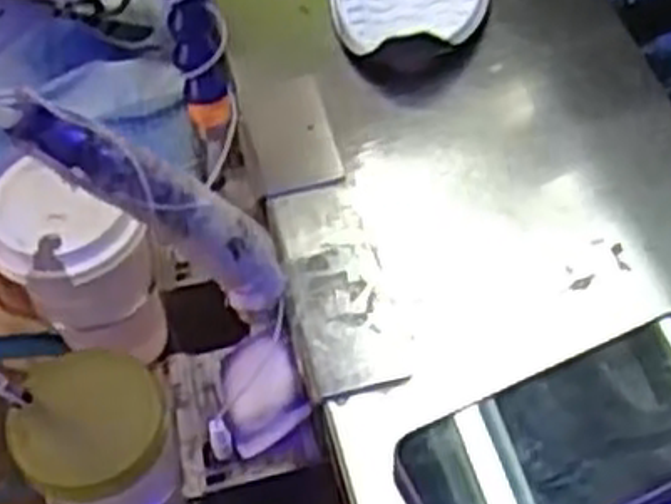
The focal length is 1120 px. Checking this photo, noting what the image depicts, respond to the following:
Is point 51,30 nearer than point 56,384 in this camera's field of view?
No

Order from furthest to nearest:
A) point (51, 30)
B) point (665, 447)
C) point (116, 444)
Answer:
point (51, 30) > point (116, 444) > point (665, 447)

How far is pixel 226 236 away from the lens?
0.534m

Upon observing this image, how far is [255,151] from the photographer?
2.172 feet

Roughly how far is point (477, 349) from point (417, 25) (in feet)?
0.778

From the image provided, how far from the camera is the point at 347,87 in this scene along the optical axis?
679 mm

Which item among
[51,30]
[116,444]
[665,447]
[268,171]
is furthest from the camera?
[51,30]

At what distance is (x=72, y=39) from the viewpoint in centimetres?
87.7

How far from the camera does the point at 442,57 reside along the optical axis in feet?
2.226

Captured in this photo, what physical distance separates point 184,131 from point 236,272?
0.361 meters

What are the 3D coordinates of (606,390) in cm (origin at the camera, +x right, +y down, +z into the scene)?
(12.7, 6.5, 51.0)

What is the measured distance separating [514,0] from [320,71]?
0.141 metres

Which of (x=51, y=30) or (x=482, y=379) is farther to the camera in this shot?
(x=51, y=30)

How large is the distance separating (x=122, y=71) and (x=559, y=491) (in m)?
0.520

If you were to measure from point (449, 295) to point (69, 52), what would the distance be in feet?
1.455

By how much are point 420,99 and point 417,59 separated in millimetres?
24

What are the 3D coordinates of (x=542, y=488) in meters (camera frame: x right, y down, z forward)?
(0.091, 0.104, 0.482)

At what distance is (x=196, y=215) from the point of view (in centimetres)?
52.3

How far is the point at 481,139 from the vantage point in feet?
2.087

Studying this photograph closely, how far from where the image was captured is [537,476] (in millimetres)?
485

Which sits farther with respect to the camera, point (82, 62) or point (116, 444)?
point (82, 62)

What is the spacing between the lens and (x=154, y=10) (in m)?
0.871

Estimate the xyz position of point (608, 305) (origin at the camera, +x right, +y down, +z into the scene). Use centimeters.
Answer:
(13.9, 2.7, 55.8)
